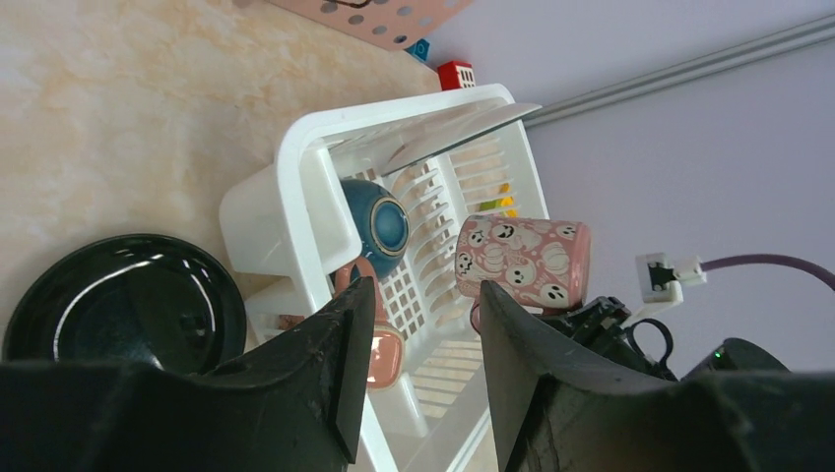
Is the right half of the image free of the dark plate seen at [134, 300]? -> Yes
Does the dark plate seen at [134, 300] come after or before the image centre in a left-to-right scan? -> Before
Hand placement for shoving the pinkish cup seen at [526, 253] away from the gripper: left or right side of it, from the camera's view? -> Left
